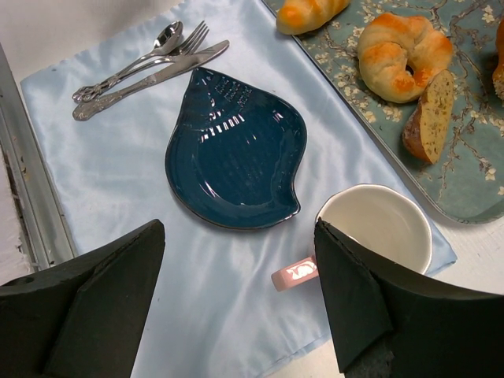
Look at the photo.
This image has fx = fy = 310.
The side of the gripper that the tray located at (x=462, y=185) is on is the right.
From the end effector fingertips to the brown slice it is 25.8 centimeters.
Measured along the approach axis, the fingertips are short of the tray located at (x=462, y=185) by 13.8 centimeters.
